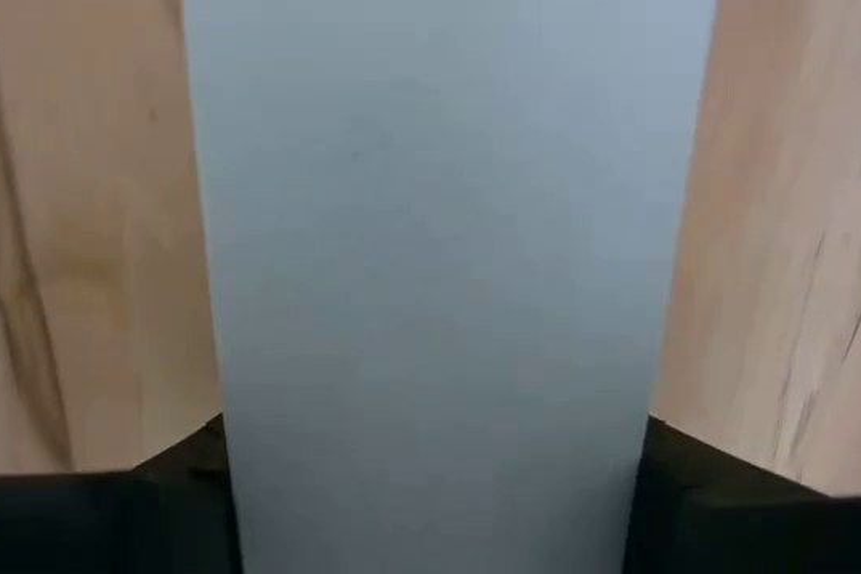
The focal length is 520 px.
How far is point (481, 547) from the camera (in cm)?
6.7
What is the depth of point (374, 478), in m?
0.06
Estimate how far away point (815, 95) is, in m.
0.12
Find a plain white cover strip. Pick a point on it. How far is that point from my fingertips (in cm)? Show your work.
Where the fingertips would meet: at (415, 376), depth ≈ 10.9 cm
Plain white cover strip: at (444, 138), depth ≈ 5.5 cm
Forward = object depth - fingertip depth = 5.5 - 10.9 = -5.4 cm
Right of the fingertips ≈ -0.2 cm
Down from the fingertips ≈ -3.4 cm
Total distance = sqrt(forward^2 + right^2 + down^2) = sqrt((-5.4)^2 + (-0.2)^2 + (-3.4)^2) = 6.4 cm
